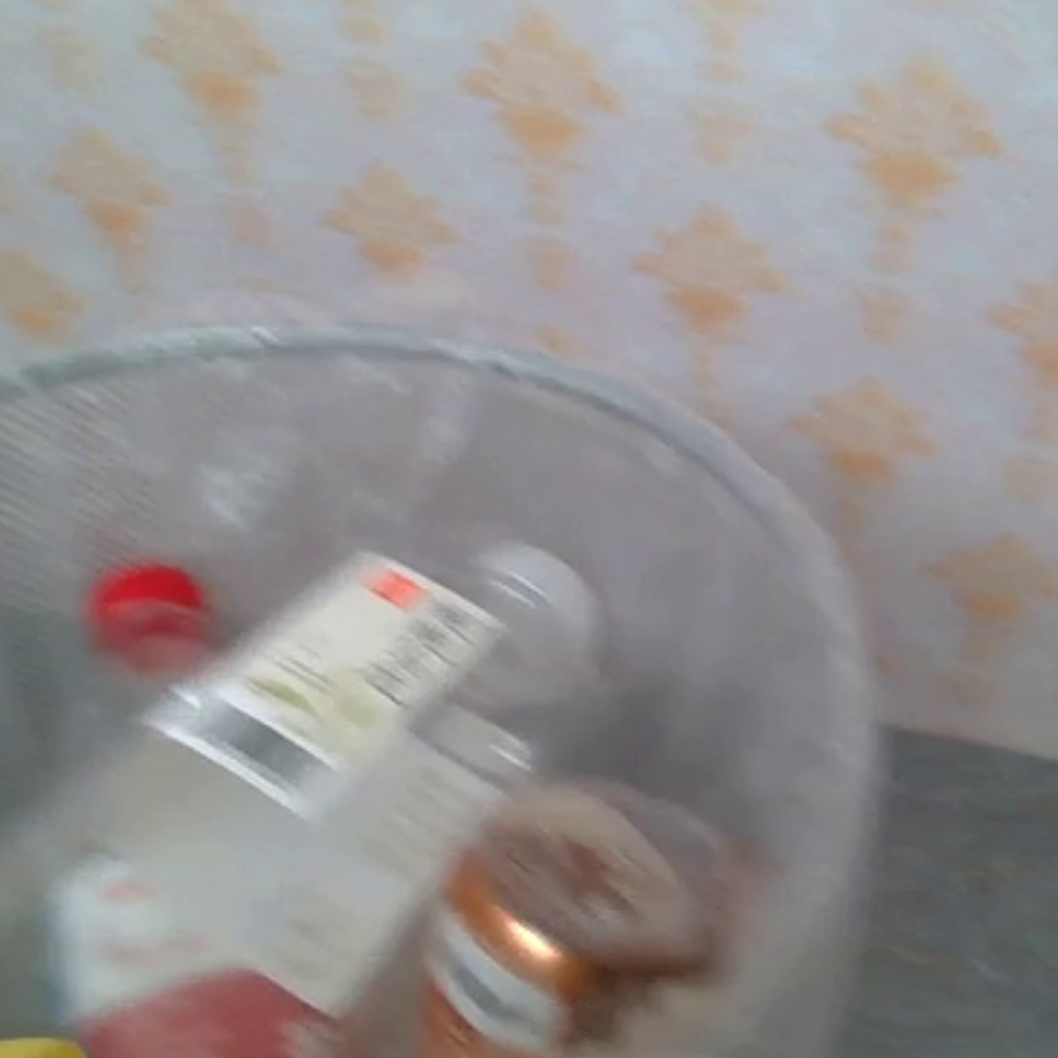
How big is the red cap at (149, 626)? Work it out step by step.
Actual size ~ 3.1 cm
Opposite edges: (149, 563), (149, 671)
Apparent size = 671 - 563 = 108 px
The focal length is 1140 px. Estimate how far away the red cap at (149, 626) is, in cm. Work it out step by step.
Distance from the camera = focal length * actual size / apparent size = 1140 * 3.1 / 108 = 32.7 cm
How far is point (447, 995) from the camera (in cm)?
19.1
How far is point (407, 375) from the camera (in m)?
0.305
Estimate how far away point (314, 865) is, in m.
0.251
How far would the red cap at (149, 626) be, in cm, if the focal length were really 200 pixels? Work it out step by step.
Distance from the camera = focal length * actual size / apparent size = 200 * 3.1 / 108 = 5.7 cm
